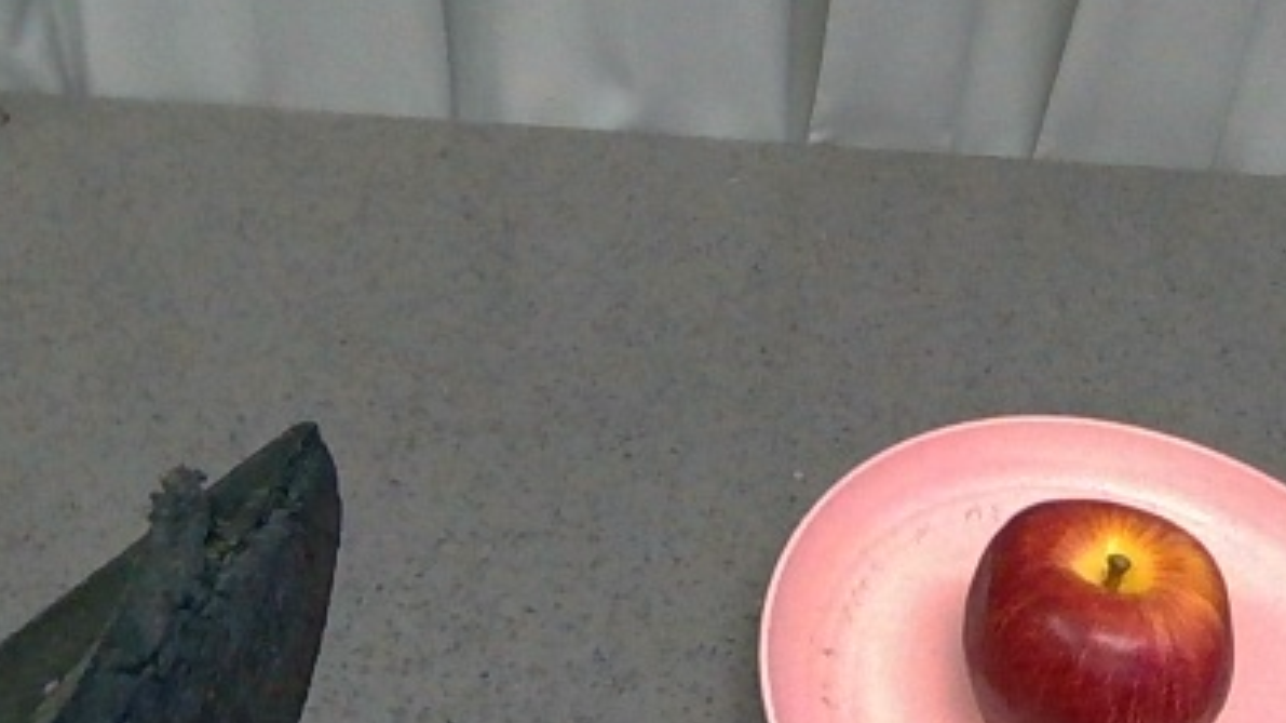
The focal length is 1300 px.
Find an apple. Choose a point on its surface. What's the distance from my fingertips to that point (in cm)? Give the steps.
Where the fingertips would meet: at (876, 473), depth ≈ 10.2 cm
Apple: at (1096, 604), depth ≈ 36.2 cm
Forward = object depth - fingertip depth = 36.2 - 10.2 = 26.0 cm
Right of the fingertips ≈ 8.8 cm
Down from the fingertips ≈ 8.4 cm
Total distance = √(forward² + right² + down²) = √(26.0² + 8.8² + 8.4²) = 28.7 cm
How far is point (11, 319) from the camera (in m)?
0.565
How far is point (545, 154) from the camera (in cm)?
70.5
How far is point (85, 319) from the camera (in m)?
0.567
